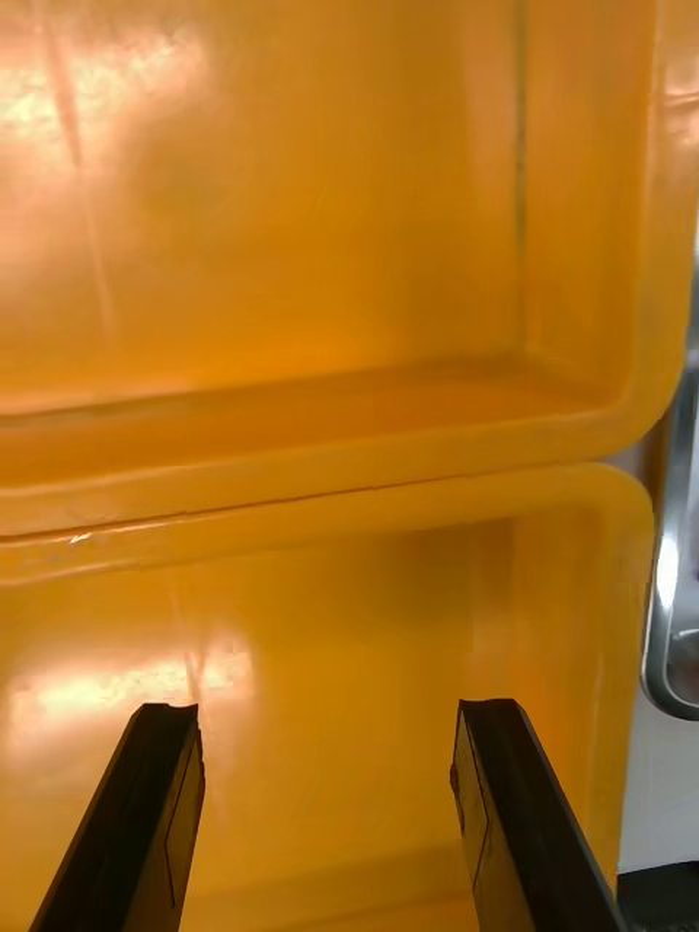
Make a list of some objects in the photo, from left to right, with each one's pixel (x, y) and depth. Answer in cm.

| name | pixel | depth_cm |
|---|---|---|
| yellow plastic bin | [252, 251] | 20.2 |
| yellow plastic bin | [328, 648] | 26.0 |

